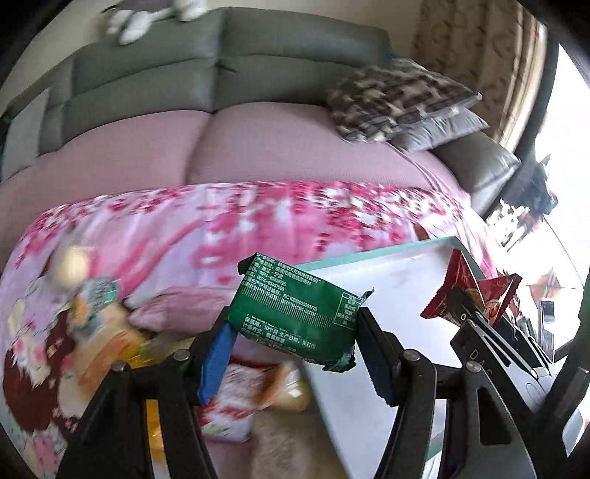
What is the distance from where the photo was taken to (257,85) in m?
0.677

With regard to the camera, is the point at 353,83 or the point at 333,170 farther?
the point at 353,83

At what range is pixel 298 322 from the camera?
104 millimetres

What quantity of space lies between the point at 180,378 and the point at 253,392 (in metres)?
0.107

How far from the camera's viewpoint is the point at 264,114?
1.943 ft

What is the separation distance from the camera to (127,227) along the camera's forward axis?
25.8 cm

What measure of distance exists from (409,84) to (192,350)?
674mm

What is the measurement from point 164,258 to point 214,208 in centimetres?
10.2

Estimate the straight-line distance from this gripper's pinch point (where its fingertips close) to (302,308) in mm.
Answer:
26

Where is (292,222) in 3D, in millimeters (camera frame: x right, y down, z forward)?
(-2, -42, 301)

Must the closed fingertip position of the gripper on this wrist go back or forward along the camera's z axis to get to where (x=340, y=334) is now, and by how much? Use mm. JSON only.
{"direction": "back", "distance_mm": 26}

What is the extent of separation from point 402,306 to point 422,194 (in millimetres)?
303

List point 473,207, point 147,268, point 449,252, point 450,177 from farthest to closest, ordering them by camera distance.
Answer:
point 473,207, point 450,177, point 449,252, point 147,268

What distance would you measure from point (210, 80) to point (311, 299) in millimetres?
949

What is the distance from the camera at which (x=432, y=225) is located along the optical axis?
0.359 meters

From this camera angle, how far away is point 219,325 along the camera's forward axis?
0.306 ft

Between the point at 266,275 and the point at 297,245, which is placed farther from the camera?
the point at 297,245

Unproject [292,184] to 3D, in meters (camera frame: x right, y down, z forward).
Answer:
(-0.002, -0.113, 0.360)

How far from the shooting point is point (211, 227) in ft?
0.918

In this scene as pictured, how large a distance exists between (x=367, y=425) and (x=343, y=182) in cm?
37.9

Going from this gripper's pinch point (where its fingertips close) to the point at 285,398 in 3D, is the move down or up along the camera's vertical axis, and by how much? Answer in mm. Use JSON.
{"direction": "down", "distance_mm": 76}

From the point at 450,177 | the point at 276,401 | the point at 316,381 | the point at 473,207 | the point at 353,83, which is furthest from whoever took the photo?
the point at 473,207

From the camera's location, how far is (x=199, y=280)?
0.231 metres

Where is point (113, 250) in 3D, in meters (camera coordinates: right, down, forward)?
(-0.241, -0.005, 0.230)

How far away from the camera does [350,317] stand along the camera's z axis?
0.109m

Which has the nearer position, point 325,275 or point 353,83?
point 325,275

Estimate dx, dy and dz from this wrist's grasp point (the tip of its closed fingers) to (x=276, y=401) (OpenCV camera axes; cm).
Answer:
(-1.3, 7.7, 1.5)
